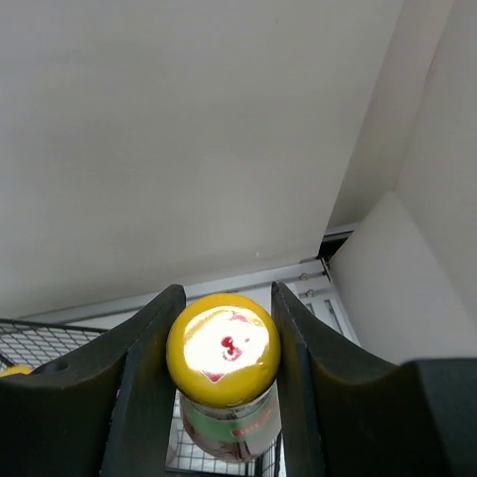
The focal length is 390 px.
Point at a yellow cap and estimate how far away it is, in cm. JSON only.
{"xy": [224, 342], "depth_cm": 10.8}
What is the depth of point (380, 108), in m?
0.410
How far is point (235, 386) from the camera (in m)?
0.102
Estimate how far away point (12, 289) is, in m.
0.493
